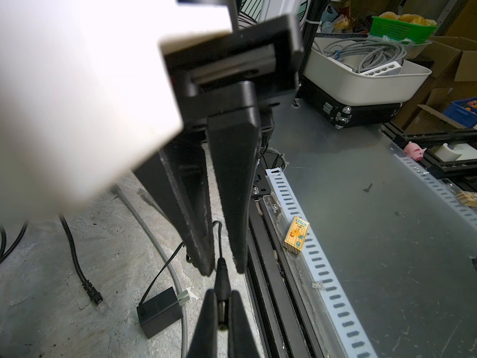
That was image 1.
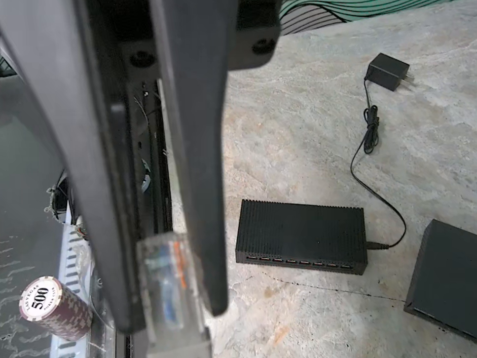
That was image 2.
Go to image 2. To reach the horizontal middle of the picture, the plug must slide right.
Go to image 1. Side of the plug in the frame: left.
